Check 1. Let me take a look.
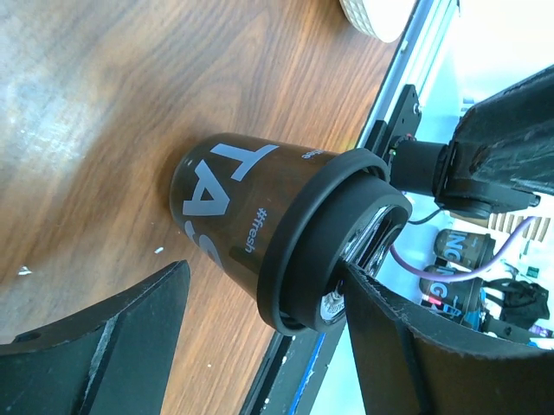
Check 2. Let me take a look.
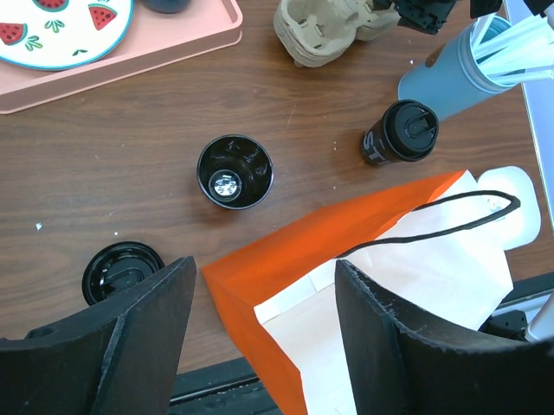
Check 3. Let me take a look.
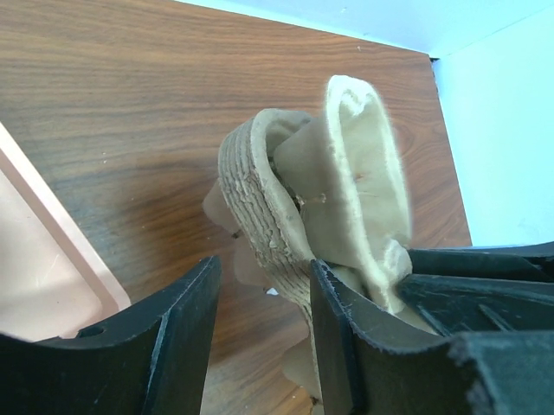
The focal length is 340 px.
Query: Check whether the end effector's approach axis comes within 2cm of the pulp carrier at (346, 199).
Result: no
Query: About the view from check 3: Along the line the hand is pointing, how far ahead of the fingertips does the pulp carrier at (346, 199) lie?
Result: approximately 1.6cm
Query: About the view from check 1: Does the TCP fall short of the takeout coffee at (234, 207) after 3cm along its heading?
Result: no
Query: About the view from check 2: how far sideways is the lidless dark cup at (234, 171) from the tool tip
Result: 5.8cm to the left
